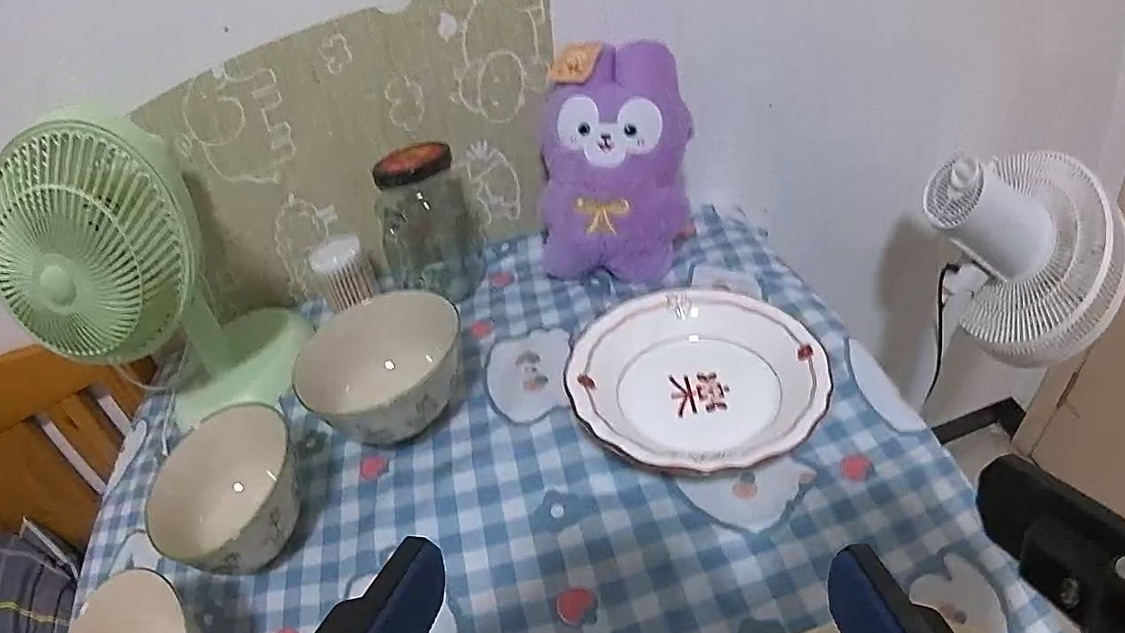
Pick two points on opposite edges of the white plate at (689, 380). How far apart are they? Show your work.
Real size ≈ 17.4 cm
Opposite edges: (565, 381), (831, 381)
Size in pixels = 831 − 565 = 266 px
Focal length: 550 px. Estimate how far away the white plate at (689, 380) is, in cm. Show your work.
Depth = focal length × real size / size in pixels = 550 × 17.4 / 266 = 36.0 cm
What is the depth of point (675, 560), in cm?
29.6
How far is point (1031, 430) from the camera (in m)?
1.120
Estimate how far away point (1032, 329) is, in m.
0.514
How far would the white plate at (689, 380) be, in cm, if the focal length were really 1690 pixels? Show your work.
Depth = focal length × real size / size in pixels = 1690 × 17.4 / 266 = 110.5 cm
